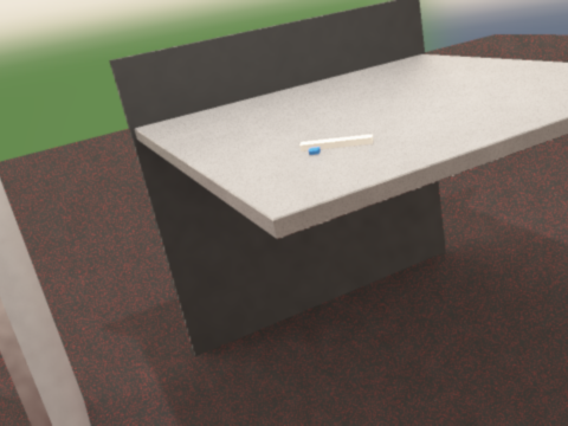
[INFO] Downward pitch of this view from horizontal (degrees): 21
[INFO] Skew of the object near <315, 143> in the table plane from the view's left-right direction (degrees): 15
